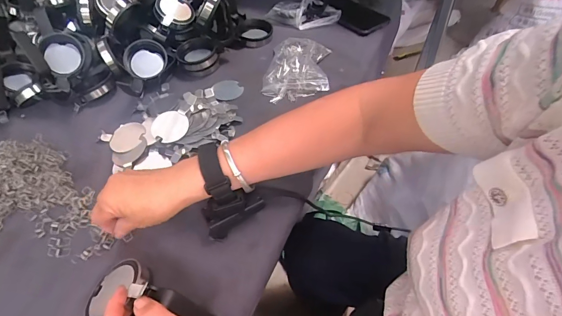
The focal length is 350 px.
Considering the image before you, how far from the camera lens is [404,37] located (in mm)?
1500

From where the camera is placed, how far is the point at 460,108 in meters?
0.268

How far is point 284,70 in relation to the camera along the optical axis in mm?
582

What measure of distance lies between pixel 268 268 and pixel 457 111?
251mm

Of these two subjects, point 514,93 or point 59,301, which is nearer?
point 514,93

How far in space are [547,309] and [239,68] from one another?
0.544 m

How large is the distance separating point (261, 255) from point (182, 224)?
0.106 m

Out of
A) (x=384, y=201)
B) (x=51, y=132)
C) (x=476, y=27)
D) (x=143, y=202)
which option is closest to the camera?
(x=143, y=202)

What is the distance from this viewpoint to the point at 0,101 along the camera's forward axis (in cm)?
52.3

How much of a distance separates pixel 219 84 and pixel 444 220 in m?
0.420

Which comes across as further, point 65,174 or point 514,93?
point 65,174

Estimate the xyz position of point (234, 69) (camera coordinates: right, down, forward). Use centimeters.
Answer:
(-8.4, -16.0, 62.3)

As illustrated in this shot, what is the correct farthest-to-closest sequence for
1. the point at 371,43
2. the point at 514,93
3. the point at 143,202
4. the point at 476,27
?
1. the point at 476,27
2. the point at 371,43
3. the point at 143,202
4. the point at 514,93

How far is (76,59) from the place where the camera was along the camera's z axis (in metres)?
0.575

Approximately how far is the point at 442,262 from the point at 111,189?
31.9 cm

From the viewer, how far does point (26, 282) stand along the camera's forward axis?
1.241 feet

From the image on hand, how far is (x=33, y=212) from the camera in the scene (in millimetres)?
436

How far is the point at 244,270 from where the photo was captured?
388 mm

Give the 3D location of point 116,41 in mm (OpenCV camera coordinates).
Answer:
(-287, -203, 591)

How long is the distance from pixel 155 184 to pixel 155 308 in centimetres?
12.3

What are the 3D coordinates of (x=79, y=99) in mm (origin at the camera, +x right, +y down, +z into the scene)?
(-331, -96, 553)

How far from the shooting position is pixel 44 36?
550mm

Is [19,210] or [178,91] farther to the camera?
[178,91]
